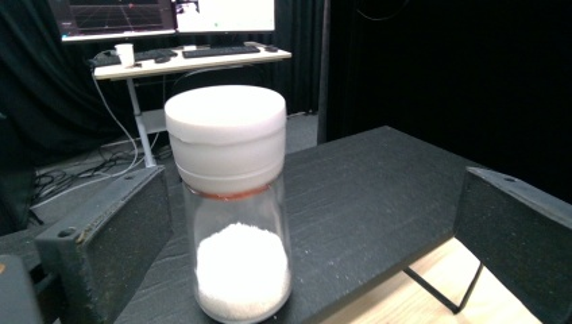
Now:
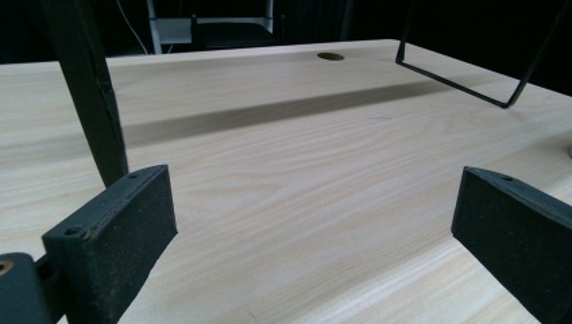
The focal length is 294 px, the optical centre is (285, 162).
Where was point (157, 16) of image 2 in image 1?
[141, 111]
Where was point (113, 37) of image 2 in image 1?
[102, 131]
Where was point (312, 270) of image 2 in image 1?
out of view
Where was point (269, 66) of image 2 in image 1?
hidden
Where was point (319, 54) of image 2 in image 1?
hidden
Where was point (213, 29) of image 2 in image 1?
hidden
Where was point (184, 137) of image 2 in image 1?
out of view
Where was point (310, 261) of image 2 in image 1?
out of view
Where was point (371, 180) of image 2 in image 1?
out of view
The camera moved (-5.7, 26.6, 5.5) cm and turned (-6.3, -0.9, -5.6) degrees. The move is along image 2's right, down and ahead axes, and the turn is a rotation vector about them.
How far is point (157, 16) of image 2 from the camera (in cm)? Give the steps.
Same point in image 1: (141, 111)
Lens distortion: small
Without the rotation = (141, 111) rotated by (6.3, 0.9, 5.6) degrees = (150, 63)
Disparity in y = 63 − 16 = 47 px
Pixels from centre = 63 − 162 = -99 px
Depth = (focal length × move down − pixels from centre × move ahead) ÷ disparity = (294 × 26.6 − (-99) × 5.5) ÷ 47 = (7820.4 − (-544.5)) ÷ 47 = 8364.9 ÷ 47 = 178.0 cm
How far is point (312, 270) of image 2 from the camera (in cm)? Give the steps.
Same point in image 1: out of view, so can't triangulate
Depth by eye ≈ 16.7 cm
